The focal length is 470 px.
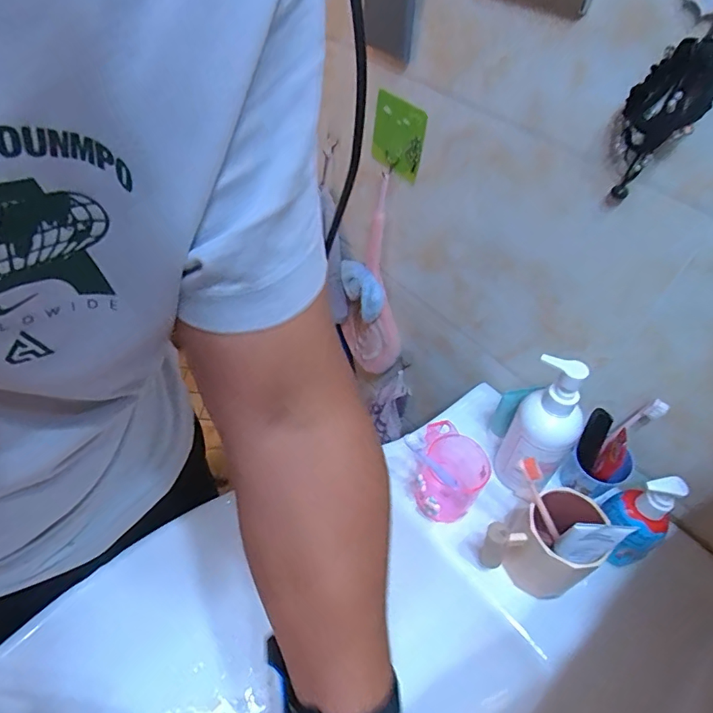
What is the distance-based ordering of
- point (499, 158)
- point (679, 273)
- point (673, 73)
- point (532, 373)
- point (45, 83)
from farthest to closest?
point (532, 373) > point (499, 158) > point (679, 273) > point (673, 73) > point (45, 83)

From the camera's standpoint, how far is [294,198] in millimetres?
217

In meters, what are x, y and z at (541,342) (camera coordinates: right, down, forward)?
(0.228, -0.017, 0.580)

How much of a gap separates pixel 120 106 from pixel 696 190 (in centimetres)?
44.0

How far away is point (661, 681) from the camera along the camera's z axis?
52.9cm

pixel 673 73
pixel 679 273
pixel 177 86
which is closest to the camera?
pixel 177 86

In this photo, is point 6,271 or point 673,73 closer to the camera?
point 6,271

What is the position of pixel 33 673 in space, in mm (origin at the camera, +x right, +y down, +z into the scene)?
(-317, 311, 462)

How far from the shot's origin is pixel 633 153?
1.358ft

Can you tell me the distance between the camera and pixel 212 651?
546 millimetres

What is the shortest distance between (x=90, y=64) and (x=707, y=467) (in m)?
0.610

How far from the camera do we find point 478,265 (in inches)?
24.50

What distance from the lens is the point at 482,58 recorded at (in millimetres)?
496

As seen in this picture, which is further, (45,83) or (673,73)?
(673,73)

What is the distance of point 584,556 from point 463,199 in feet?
1.366

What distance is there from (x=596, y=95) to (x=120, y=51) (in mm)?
404

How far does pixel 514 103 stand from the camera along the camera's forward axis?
19.22 inches

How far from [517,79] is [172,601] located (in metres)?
0.676

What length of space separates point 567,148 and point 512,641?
512 mm

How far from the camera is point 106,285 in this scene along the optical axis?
0.731ft

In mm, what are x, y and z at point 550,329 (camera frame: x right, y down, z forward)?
(228, -32, 553)

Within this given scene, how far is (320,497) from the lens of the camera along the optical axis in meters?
0.277

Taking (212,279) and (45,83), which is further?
(212,279)
